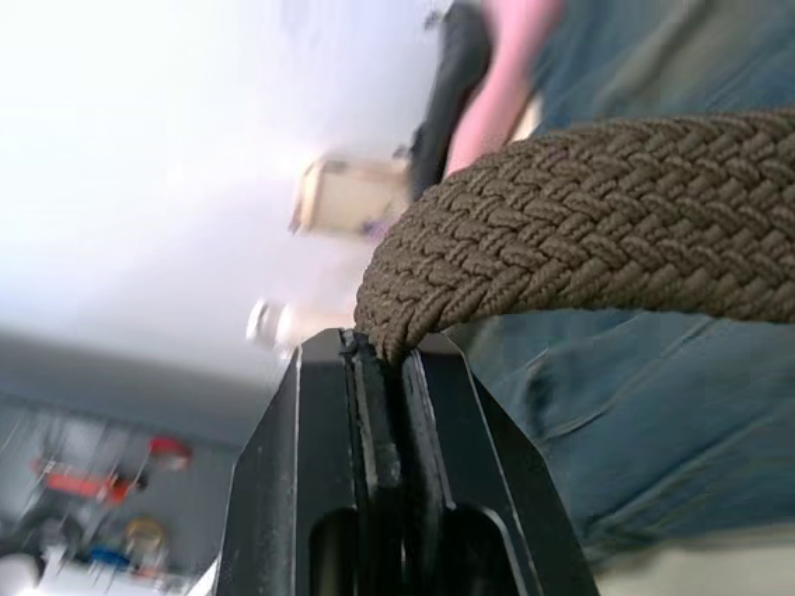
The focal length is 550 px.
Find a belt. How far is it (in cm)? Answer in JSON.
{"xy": [598, 212], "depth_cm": 6.8}
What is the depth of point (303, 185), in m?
0.770
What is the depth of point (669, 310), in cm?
6.9
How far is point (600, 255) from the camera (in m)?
0.068
